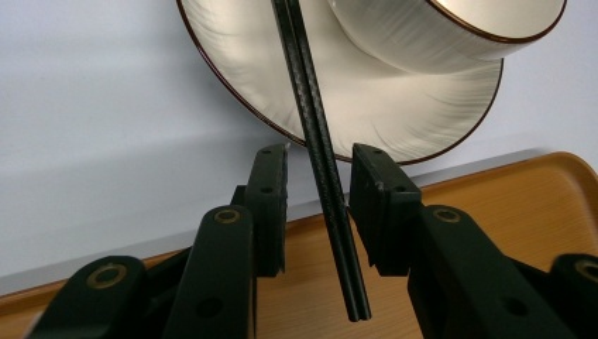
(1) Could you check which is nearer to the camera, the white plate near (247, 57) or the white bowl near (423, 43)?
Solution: The white bowl.
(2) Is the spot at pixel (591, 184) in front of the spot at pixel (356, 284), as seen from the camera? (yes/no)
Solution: No.
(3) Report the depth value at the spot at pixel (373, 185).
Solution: Approximately 84 millimetres.
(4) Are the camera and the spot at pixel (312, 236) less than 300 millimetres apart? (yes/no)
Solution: Yes.
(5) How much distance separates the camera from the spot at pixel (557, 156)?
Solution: Approximately 200 millimetres.
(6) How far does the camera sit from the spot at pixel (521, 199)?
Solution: Approximately 193 millimetres.
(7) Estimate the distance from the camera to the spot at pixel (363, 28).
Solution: Approximately 132 millimetres.
